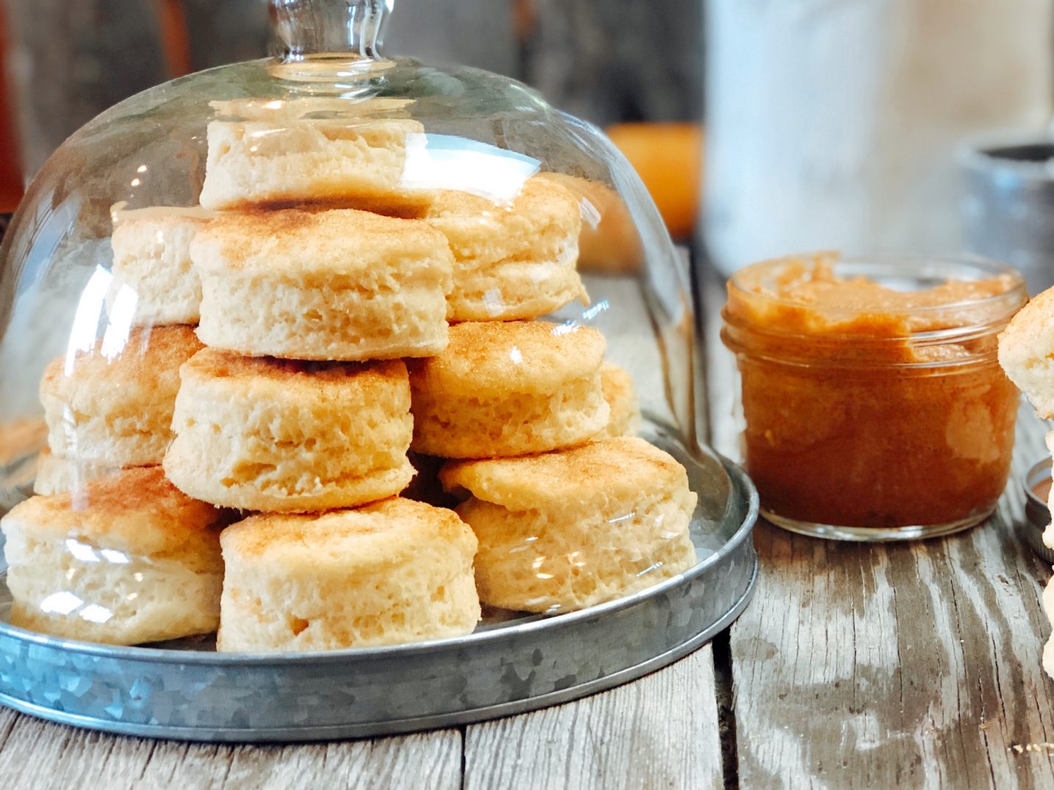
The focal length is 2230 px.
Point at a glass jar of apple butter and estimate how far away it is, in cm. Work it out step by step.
Pixel: (875, 392)
Endpoints: (793, 260), (957, 528)
Size in the image = sqrt((957 - 793)^2 + (528 - 260)^2) = 314 px
True size ≈ 7.6 cm
Depth = focal length * true size / size in the image = 2230 * 7.6 / 314 = 54.0 cm
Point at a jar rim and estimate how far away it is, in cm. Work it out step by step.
Pixel: (901, 272)
Endpoints: (731, 278), (1024, 295)
Size in the image = sqrt((1024 - 731)^2 + (295 - 278)^2) = 293 px
True size ≈ 7.7 cm
Depth = focal length * true size / size in the image = 2230 * 7.7 / 293 = 58.6 cm
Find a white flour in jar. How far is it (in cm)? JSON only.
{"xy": [869, 62], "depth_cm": 76.2}
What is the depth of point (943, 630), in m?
0.499
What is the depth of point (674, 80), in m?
0.939
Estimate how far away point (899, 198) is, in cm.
79.1
